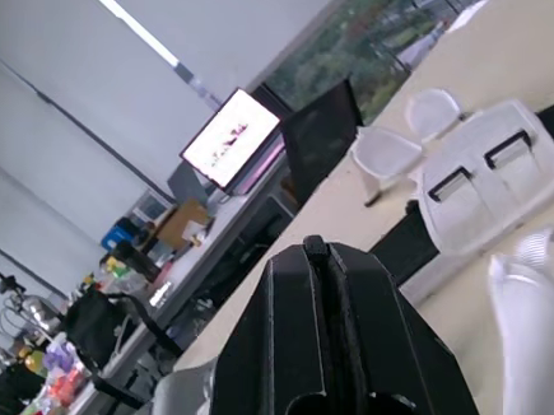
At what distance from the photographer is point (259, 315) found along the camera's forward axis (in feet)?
0.236

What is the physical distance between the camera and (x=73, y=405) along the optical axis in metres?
1.356

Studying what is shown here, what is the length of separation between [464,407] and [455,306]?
304mm

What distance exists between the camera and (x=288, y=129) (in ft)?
4.801

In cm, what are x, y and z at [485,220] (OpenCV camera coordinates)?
(14.7, 1.0, 34.7)

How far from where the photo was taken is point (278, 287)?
0.245ft

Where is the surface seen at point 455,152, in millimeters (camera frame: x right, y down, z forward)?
(133, -41, 371)

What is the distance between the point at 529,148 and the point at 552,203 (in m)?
0.042

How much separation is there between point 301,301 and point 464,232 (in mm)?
312

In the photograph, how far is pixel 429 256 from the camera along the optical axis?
37.2 cm

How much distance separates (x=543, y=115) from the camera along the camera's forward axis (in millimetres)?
388

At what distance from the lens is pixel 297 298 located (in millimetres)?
72

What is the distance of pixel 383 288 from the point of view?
7.4cm

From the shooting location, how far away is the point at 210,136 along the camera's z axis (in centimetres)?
178.4

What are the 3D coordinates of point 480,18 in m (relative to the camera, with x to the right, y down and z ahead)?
(0.303, -0.281, 0.746)

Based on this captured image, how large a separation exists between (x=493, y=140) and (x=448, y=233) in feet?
0.235

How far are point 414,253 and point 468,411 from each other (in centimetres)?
34.0
